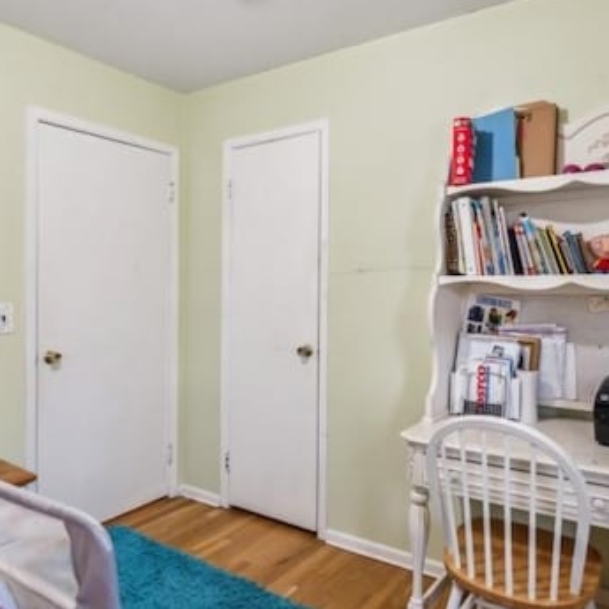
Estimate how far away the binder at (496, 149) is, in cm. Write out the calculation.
Endpoints: (494, 111), (496, 181)
True span ≈ 27.0 cm
Span in the image = √((496 - 494)² + (181 - 111)²) = 70 px
Focal length ≈ 520 px
Depth = focal length · true span / span in the image = 520 · 27.0 / 70 = 200.6 cm
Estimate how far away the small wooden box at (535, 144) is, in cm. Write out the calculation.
Endpoints: (538, 100), (541, 176)
True span ≈ 28.1 cm
Span in the image = √((541 - 538)² + (176 - 100)²) = 76 px
Depth = focal length · true span / span in the image = 520 · 28.1 / 76 = 192.3 cm
